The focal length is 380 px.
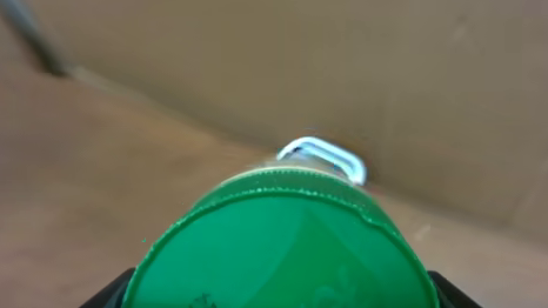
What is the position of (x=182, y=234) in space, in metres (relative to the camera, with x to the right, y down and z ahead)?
(-0.018, 0.016, 0.075)

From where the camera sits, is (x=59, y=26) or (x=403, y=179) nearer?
(x=403, y=179)

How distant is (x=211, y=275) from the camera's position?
0.246ft

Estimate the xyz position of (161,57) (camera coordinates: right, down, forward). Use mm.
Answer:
(-152, -132, 525)

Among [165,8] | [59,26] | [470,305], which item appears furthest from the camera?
[59,26]

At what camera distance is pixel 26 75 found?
69.2 cm

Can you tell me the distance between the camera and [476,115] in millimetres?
318

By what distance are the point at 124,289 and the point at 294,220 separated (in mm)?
37

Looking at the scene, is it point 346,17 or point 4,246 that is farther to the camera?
point 4,246

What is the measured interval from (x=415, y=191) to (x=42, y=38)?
2.332 ft

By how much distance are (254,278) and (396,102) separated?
0.313 m

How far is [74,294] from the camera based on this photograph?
0.412 meters

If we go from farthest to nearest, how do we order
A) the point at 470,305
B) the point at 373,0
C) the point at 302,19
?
1. the point at 302,19
2. the point at 373,0
3. the point at 470,305

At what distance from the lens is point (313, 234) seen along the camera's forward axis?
0.241ft

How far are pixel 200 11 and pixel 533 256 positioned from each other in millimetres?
435

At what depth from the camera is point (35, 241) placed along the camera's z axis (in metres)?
0.461

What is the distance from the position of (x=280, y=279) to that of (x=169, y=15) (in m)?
0.441

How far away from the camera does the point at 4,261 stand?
1.471ft

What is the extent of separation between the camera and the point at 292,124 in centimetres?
46.5

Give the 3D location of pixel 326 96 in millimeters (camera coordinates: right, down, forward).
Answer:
(56, -60, 400)

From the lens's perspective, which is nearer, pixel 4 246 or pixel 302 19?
pixel 302 19

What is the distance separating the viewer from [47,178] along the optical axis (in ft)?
1.725
